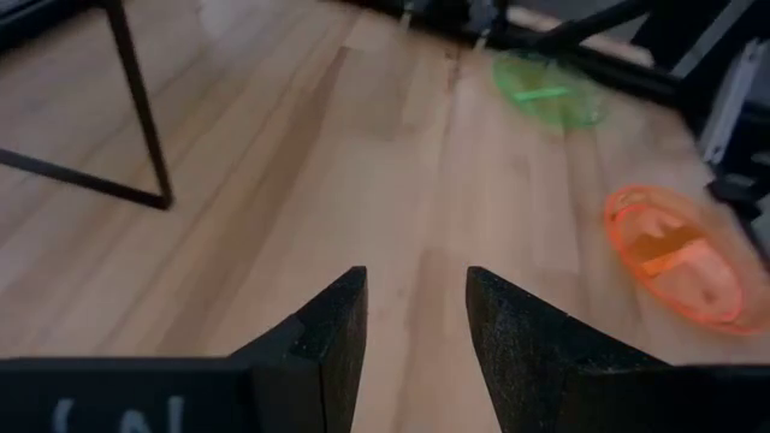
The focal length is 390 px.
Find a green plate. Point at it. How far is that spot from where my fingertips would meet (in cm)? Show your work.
Where the fingertips would meet: pixel (423, 288), depth ~ 11.0 cm
Green plate: pixel (551, 92), depth ~ 50.0 cm
Ahead = object depth - fingertip depth = 50.0 - 11.0 = 39.0 cm
Right of the fingertips ~ 20.2 cm
Down from the fingertips ~ -18.5 cm
Straight-line distance = sqrt(ahead**2 + right**2 + down**2) = sqrt(39.0**2 + 20.2**2 + (-18.5)**2) = 47.7 cm
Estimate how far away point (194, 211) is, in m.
0.276
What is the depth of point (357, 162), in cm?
34.3
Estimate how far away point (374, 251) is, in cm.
28.9
